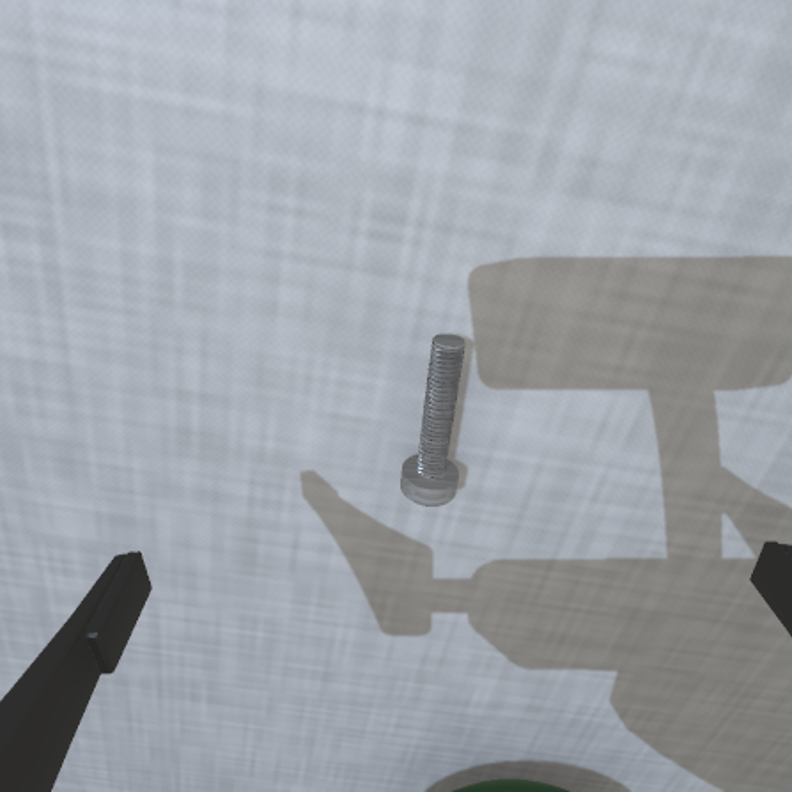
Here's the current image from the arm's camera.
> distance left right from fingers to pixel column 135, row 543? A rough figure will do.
Close to 9 centimetres to the left.
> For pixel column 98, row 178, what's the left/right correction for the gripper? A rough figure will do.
7 centimetres to the left, approximately.
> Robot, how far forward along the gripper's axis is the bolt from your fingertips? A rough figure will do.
4 centimetres along the approach axis.
